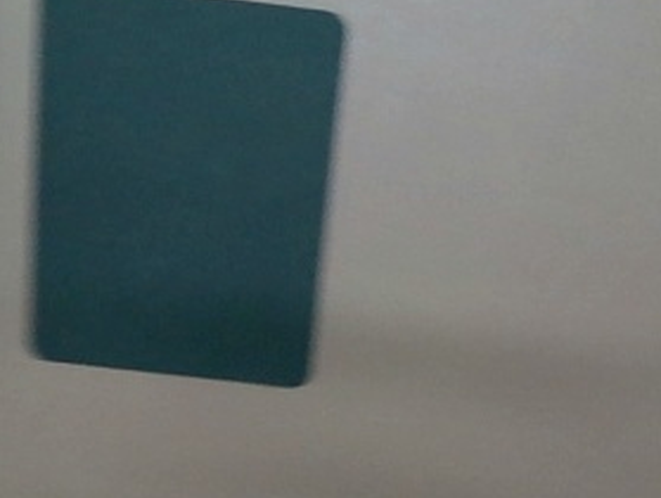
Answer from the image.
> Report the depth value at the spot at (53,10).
approx. 50.5 cm
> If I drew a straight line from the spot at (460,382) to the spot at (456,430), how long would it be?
approx. 2.9 cm
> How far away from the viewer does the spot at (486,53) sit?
approx. 50.2 cm
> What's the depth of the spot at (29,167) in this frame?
approx. 51.7 cm
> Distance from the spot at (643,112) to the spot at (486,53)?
approx. 9.1 cm
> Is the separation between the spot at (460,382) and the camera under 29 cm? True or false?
false
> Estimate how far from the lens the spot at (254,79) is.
approx. 50.7 cm
